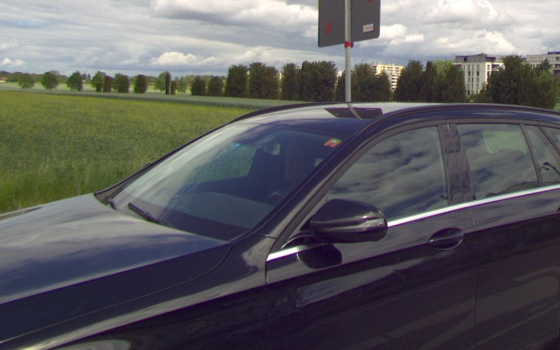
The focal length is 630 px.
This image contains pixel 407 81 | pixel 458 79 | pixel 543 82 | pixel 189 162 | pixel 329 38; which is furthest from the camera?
pixel 407 81

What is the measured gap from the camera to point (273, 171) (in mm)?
3983

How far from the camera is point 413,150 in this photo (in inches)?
128

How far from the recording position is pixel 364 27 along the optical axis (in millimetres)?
5936

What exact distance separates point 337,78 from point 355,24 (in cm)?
6918

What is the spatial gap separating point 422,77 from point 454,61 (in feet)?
15.2

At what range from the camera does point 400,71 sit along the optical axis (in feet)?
216

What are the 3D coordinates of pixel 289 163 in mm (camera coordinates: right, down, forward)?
(68, -76, 3921)

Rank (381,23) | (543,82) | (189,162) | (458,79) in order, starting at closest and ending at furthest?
(189,162) → (381,23) → (543,82) → (458,79)

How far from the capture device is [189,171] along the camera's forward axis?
361 cm

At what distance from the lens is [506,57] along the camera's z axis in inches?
2119

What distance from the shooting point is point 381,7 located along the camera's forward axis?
5748 mm

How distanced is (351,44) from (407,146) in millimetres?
3152

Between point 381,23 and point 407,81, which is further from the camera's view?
point 407,81

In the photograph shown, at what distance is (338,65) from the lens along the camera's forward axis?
253ft

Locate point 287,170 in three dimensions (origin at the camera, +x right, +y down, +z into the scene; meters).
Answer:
(0.06, -0.03, 3.98)

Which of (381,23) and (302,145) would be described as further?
(381,23)

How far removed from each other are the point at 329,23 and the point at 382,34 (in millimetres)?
867

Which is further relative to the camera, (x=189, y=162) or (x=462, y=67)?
(x=462, y=67)

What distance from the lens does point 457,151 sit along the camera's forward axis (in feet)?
10.0

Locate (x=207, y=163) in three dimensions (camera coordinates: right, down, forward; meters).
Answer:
(-0.40, -0.07, 3.64)

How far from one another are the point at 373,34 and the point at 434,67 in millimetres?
59310

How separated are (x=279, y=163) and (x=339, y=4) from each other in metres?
2.90
